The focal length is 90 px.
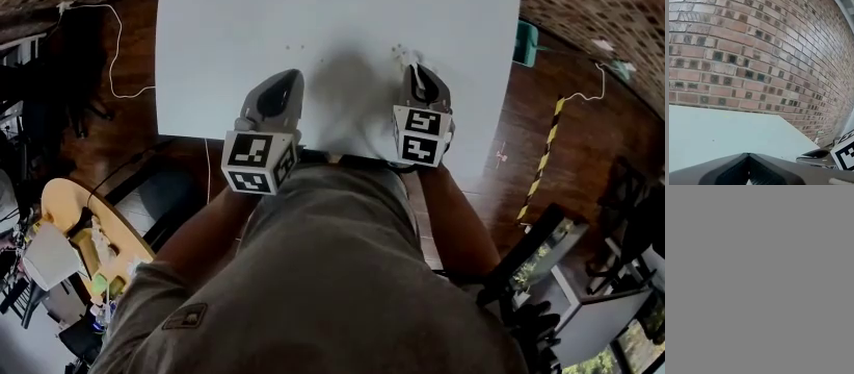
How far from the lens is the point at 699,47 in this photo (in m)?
0.37

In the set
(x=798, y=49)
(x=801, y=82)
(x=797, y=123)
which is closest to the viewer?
(x=798, y=49)

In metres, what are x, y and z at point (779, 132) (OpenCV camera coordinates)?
(0.093, 0.190, 0.401)

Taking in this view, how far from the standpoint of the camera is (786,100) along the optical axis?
69.5 cm

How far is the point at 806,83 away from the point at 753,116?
1.765 ft

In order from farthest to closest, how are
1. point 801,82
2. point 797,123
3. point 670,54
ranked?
point 797,123, point 801,82, point 670,54

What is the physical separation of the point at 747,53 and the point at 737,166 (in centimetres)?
51.4

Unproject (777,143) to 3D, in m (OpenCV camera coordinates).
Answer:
(0.068, 0.195, 0.312)

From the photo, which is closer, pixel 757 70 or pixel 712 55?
pixel 712 55

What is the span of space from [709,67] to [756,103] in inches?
13.74

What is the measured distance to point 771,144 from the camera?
0.30 m

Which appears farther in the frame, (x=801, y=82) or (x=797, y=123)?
(x=797, y=123)

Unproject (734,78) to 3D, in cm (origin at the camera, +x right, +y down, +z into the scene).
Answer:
(-14.6, -8.2, 48.4)

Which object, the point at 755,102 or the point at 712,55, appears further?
the point at 755,102

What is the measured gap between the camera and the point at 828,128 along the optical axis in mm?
1304

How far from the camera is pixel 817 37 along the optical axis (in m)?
0.72

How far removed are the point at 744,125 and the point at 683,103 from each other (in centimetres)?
36.0

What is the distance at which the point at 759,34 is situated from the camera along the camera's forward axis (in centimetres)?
49.4

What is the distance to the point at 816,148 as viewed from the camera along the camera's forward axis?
13.46 inches

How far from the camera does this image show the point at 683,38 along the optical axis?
0.32 m

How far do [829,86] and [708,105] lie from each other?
1.21m

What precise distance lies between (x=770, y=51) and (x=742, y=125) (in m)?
0.46

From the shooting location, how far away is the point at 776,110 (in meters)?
0.67
